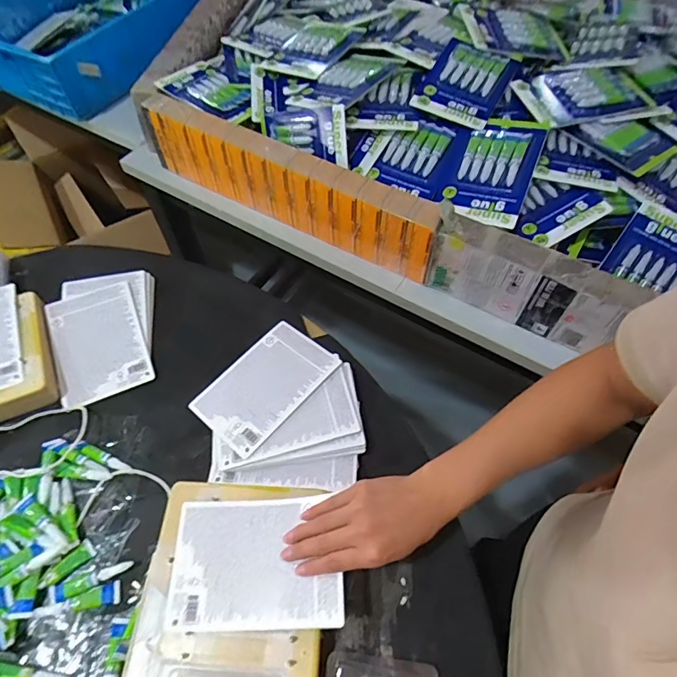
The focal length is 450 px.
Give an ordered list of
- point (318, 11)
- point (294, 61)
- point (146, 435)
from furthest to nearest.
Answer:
point (318, 11)
point (294, 61)
point (146, 435)

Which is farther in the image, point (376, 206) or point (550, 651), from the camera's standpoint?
point (376, 206)

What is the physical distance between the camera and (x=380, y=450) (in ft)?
1.794

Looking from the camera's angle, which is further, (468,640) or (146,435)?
(146,435)

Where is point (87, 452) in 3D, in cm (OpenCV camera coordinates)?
(-29.5, 13.4, 53.4)

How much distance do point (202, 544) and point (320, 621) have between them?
0.451ft

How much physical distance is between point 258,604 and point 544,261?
0.500 m

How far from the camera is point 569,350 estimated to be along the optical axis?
615mm

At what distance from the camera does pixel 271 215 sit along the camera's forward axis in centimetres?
74.9

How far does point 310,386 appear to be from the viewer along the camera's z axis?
1.861 ft

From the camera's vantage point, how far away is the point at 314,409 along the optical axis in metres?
0.550

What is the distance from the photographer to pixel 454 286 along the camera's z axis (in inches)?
25.48

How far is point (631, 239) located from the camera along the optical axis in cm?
59.9

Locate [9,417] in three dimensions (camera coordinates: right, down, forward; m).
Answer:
(-0.408, 0.098, 0.564)

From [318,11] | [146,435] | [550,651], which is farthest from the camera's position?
[318,11]

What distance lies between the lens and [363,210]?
24.42 inches

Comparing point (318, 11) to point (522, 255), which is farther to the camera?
point (318, 11)

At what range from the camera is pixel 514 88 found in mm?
670

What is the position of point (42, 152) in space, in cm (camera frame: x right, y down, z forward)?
(-91.9, -57.6, 141.0)

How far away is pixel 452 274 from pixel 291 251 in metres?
0.265

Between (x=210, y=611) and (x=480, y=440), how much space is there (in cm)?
29.9

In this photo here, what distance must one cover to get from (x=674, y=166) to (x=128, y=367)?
80.0 centimetres

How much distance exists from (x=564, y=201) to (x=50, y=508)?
723mm
